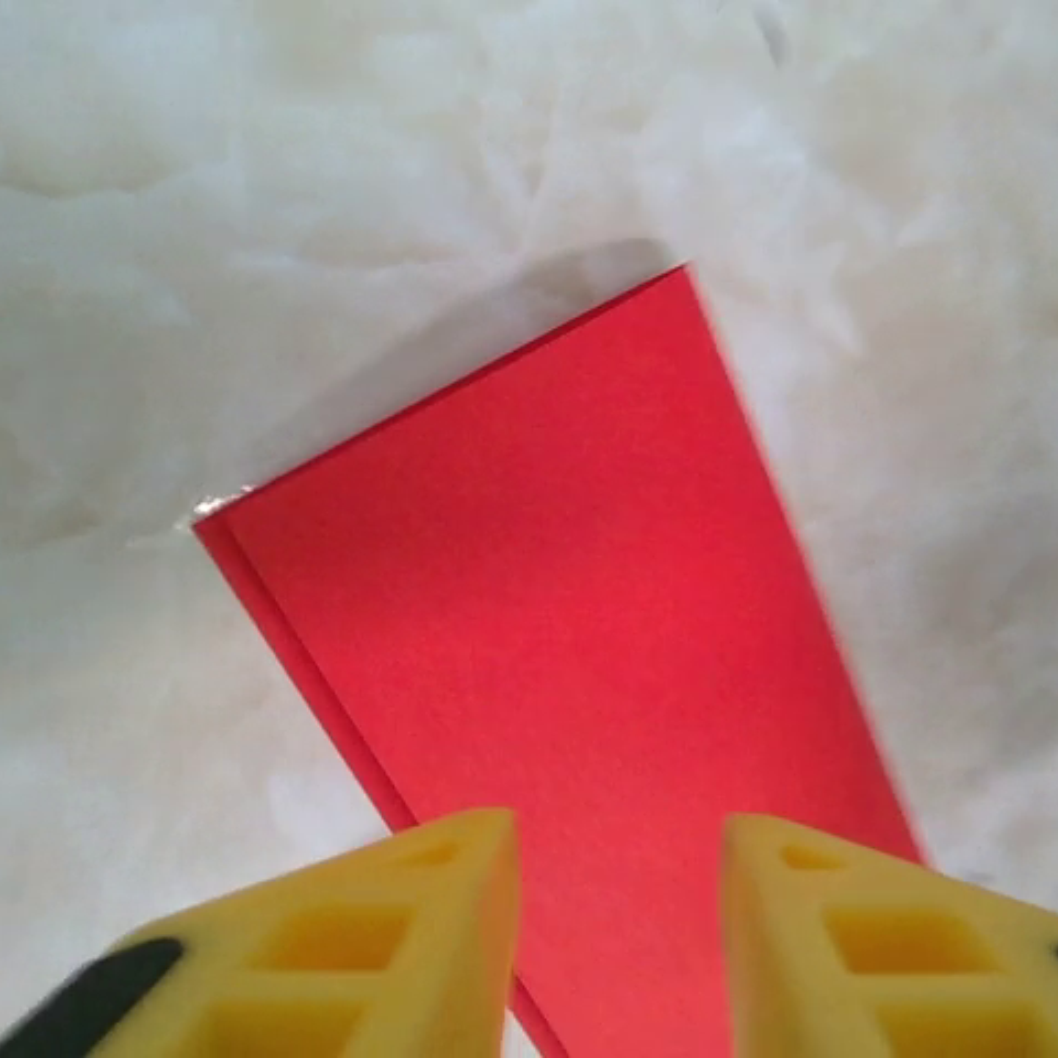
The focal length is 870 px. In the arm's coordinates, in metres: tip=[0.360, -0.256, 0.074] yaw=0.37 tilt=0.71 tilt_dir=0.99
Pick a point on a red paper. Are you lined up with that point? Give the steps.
Red paper: at (532, 596)
Where the gripper would land if lowered straight down: (420, 727)
Offset right in the image: about 0.020 m
Offset up in the image: about 0.020 m
Image right, in the arm's axes = (cos(yaw), sin(yaw)) = (cos(0.37), sin(0.37)) = (0.932, 0.362)
Image up, in the arm's axes = (-sin(yaw), cos(yaw)) = (-0.362, 0.932)
Move = offset right * image right + offset up * image up = 0.020 * (0.932, 0.362) + 0.020 * (-0.362, 0.932) = (0.011, 0.026) m
New position = tip + move = (0.360, -0.256) + (0.011, 0.026) = (0.371, -0.230) m
Length of the move = sqrt(0.011^2 + 0.026^2) = 0.028 m
Lined up (within 0.02 m)? 0.028 >= 0.02, so no
